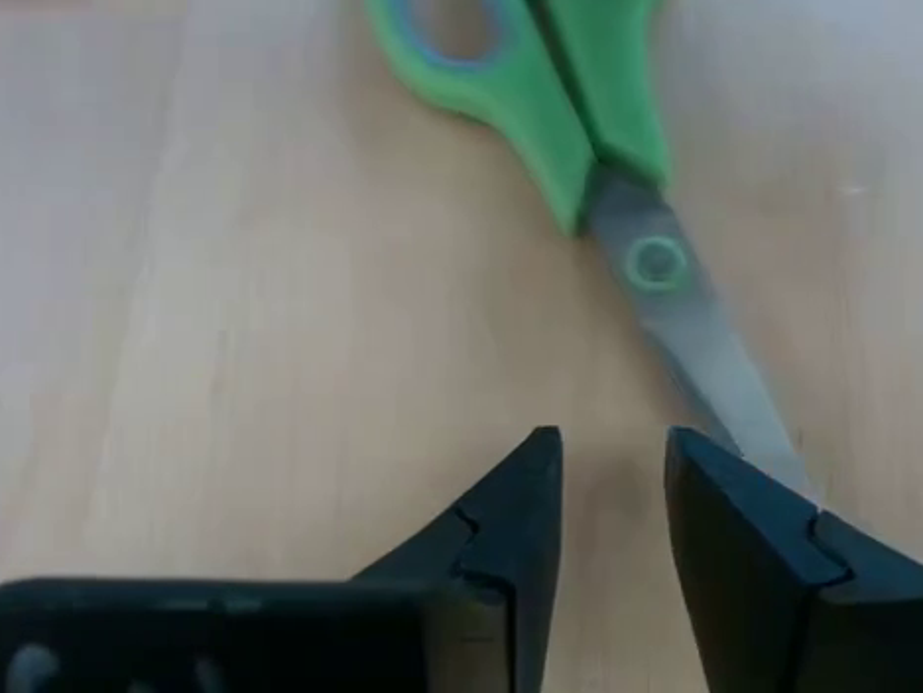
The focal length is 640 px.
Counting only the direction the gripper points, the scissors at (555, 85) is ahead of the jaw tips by 1.4 inches.
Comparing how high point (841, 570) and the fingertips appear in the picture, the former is lower.
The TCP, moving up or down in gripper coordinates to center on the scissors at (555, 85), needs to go 2.4 inches up.
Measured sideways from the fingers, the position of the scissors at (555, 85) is 0.4 inches to the left.
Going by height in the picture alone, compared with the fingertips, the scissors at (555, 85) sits higher.
